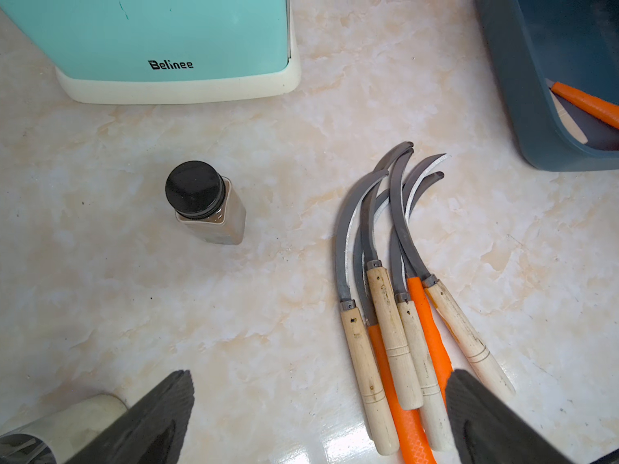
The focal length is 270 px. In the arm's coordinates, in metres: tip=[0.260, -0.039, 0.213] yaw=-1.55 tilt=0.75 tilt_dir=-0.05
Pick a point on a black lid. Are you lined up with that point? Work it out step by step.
Black lid: at (204, 201)
Spot straight below the gripper: (304, 339)
Gap right in the picture ~ -0.080 m
Gap up in the picture ~ 0.102 m
Picture right, in the arm's axes = (cos(yaw), sin(yaw)) = (cos(-1.55), sin(-1.55)) = (0.021, -1.000)
Picture up, in the arm's axes = (-sin(yaw), cos(yaw)) = (1.000, 0.021)
Move = gap right * picture right + gap up * picture up = -0.080 * (0.021, -1.000) + 0.102 * (1.000, 0.021) = (0.100, 0.082) m
Goal = tip + move = (0.260, -0.039) + (0.100, 0.082) = (0.360, 0.043) m
Length of the move = sqrt(0.100**2 + 0.082**2) = 0.129 m
Lined up (within 0.02 m)? 0.129 >= 0.02, so no
